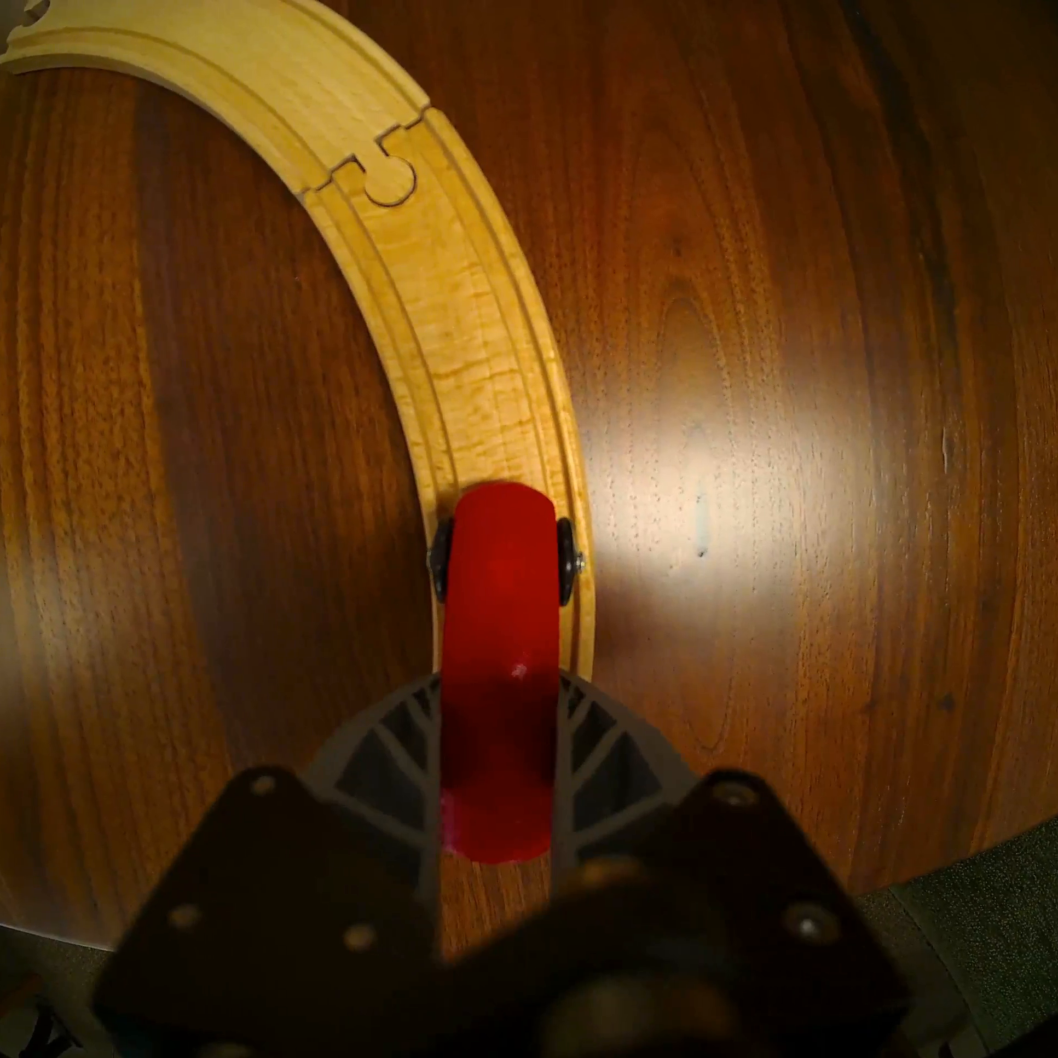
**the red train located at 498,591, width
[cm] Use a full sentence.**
A grasp on the red train located at 498,591 requires a jaw opening of about 2.4 centimetres.

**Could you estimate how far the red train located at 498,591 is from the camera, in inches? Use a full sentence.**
From the lens, the red train located at 498,591 is about 4.2 inches away.

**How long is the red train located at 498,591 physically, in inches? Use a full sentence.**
In the real world, the longest dimension of the red train located at 498,591 is about 3.2 inches.

